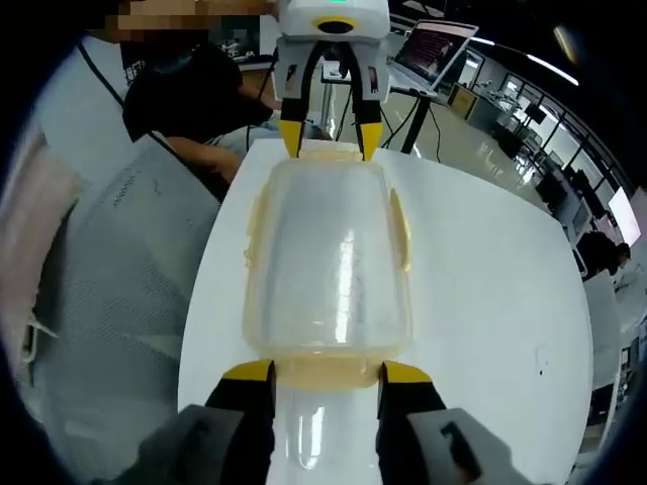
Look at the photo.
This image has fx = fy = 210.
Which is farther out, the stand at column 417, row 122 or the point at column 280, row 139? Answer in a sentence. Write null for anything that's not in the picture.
The stand at column 417, row 122 is deeper.
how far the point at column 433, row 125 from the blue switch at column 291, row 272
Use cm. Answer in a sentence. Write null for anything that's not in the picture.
null
